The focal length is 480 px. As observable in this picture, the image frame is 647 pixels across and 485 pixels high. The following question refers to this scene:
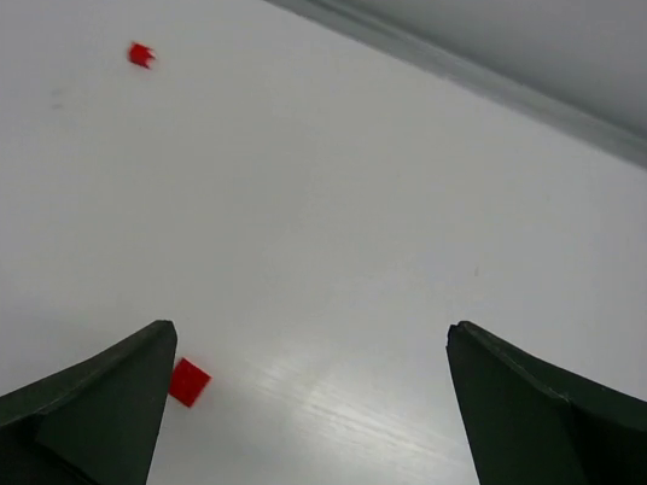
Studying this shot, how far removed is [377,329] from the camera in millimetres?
461

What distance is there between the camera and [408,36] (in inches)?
22.60

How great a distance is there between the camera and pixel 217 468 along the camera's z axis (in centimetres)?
40.1

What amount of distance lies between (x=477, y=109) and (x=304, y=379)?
0.366m

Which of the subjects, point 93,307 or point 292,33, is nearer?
point 93,307

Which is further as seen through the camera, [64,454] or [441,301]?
[441,301]

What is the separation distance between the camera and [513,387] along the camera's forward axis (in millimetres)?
99

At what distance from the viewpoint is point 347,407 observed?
0.434m

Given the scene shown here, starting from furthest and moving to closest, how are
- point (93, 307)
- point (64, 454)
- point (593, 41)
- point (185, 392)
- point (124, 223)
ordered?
point (593, 41), point (124, 223), point (93, 307), point (185, 392), point (64, 454)

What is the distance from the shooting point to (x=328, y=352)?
1.467ft

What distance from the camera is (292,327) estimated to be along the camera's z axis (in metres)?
0.449

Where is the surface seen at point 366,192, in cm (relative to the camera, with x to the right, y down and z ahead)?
(4.5, -5.3, 50.5)

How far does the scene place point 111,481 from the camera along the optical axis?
99 millimetres

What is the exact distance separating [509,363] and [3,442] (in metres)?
0.094

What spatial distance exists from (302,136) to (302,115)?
27 mm

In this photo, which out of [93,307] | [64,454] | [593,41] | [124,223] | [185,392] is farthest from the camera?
[593,41]

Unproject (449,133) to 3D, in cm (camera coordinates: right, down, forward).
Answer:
(14.3, -12.4, 54.4)

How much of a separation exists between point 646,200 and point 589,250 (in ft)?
0.350

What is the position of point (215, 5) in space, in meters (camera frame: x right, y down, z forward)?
(-0.124, -0.272, 0.548)

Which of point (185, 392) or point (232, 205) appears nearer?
point (185, 392)

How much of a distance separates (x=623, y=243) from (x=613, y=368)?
0.144 m

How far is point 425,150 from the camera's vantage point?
0.532 m

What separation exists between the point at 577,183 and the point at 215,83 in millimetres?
425
